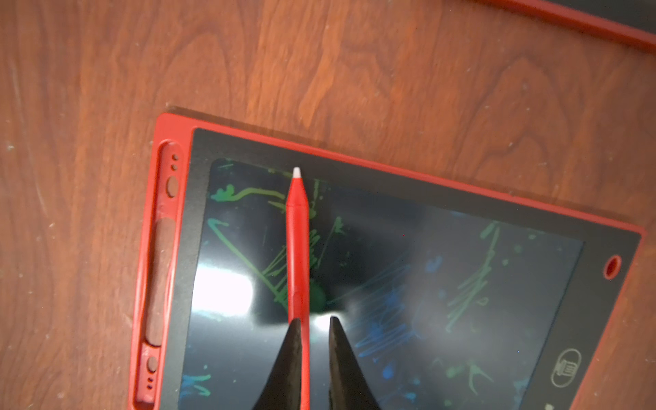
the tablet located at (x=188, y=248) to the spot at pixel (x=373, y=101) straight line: 10 centimeters
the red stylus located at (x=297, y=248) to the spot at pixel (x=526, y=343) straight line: 13 centimeters
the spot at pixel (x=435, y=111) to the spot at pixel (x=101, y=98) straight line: 14 centimeters
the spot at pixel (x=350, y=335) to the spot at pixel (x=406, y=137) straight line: 9 centimeters
